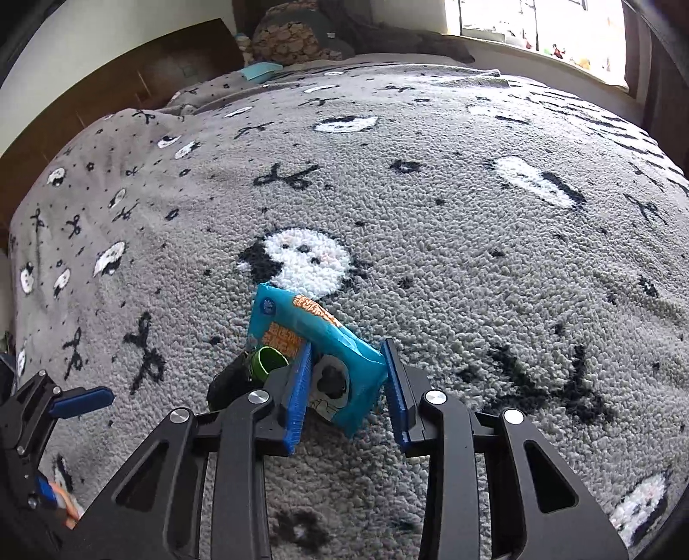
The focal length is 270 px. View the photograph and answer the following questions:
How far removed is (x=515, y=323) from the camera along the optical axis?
4.92 inches

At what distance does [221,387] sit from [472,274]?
155 mm

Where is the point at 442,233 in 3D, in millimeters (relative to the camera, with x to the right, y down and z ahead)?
(68, -35, 173)

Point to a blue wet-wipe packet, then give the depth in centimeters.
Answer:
(301,327), 11.0 centimeters

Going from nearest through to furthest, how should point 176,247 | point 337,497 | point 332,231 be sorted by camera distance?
1. point 337,497
2. point 332,231
3. point 176,247

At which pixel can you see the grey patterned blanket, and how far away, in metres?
(430, 258), 0.163 metres

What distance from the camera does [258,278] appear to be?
18.3 cm

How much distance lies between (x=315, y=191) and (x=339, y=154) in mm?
70

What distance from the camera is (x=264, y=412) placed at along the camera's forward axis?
7.0 centimetres

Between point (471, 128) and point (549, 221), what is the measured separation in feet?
0.586

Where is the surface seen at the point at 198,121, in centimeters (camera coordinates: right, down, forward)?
(-43.5, -48.6, 59.7)

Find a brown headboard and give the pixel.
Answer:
(128, 82)

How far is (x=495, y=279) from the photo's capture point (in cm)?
14.4

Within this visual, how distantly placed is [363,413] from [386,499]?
0.150ft

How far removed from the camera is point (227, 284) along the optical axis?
187 millimetres

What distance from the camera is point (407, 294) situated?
15.1 centimetres

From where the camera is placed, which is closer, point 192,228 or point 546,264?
point 546,264

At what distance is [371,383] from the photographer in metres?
0.101

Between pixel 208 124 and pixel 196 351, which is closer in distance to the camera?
pixel 196 351

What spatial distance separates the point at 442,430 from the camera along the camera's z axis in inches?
2.38
